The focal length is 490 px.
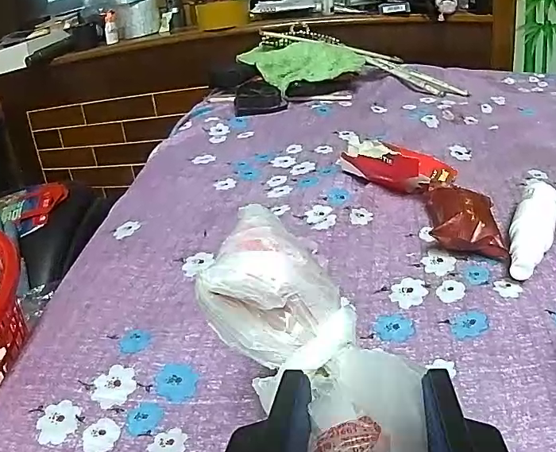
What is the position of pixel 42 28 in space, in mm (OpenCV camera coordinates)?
(-597, -482, 1037)

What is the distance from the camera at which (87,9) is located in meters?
1.095

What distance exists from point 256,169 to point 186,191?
0.238ft

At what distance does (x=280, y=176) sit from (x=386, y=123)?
0.173 metres

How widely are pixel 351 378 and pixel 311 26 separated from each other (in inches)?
34.41

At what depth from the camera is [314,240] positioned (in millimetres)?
334

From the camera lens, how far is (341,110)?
0.599 metres

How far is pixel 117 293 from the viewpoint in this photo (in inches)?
12.03

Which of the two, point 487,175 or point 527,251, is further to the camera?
point 487,175

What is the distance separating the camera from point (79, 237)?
0.987 m

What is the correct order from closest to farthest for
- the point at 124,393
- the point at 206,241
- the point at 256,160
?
the point at 124,393 < the point at 206,241 < the point at 256,160

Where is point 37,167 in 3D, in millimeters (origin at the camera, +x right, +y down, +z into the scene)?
(-640, -160, 1176)

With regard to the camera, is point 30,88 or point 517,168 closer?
point 517,168

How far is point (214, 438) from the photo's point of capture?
0.660ft

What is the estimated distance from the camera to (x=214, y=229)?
1.211 feet

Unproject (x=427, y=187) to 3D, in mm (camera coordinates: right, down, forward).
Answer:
(114, -31, 363)

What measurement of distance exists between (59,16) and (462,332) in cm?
126.0

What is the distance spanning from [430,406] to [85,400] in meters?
0.187

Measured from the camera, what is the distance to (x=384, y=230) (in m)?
0.339

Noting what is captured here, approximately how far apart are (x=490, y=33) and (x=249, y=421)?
925 millimetres

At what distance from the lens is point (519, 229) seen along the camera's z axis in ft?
0.920

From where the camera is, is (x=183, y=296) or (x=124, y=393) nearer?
(x=124, y=393)

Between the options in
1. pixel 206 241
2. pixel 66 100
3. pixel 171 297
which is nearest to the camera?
pixel 171 297
